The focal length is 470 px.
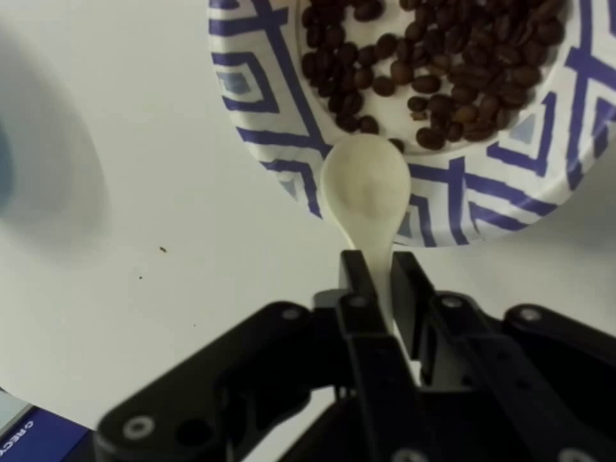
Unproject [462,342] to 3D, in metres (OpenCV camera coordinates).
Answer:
(0.033, 0.024, 0.103)

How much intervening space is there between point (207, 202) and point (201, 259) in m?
0.05

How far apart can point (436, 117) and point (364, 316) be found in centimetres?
9.9

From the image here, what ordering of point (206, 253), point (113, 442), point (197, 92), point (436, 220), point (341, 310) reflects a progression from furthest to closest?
1. point (206, 253)
2. point (197, 92)
3. point (436, 220)
4. point (341, 310)
5. point (113, 442)

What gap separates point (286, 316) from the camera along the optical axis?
118 mm

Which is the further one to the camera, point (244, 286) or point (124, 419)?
point (244, 286)

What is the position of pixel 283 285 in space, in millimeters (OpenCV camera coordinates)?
(-15, 33, 285)

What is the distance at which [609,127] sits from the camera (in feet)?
0.46

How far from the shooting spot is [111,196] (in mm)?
306

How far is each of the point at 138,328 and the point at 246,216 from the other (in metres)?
0.17

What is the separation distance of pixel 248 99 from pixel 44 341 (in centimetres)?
40.8

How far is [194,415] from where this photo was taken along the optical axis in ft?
0.28

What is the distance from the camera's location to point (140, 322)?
372mm

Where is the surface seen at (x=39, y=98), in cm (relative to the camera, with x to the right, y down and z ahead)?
(-16.6, -8.2, 28.6)

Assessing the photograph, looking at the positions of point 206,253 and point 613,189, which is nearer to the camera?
point 613,189

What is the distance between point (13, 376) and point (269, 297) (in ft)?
1.47

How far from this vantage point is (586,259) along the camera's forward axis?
0.668 ft

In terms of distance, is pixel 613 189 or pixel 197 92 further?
pixel 197 92

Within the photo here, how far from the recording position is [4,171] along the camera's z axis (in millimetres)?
341

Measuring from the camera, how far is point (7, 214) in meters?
0.37

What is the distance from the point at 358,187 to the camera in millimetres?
187

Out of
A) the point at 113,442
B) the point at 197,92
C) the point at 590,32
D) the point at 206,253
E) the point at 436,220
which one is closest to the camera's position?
the point at 113,442

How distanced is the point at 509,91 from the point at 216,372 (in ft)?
0.46
